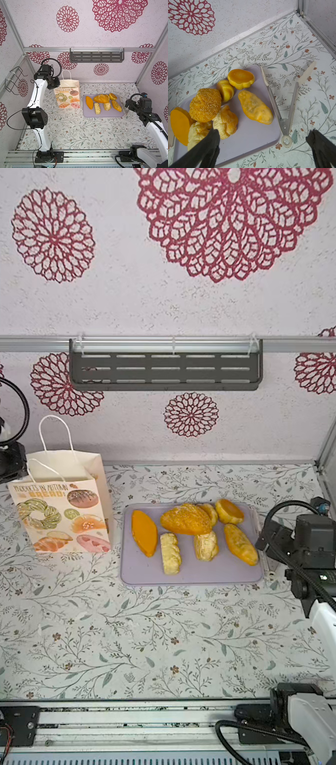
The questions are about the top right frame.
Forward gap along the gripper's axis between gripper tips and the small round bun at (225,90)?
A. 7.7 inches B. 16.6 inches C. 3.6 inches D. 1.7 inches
A. 7.7 inches

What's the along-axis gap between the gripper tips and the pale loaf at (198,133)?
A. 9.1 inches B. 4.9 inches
B. 4.9 inches

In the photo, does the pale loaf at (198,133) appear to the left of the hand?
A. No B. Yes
B. Yes

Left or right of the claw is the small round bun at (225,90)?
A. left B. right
A. left

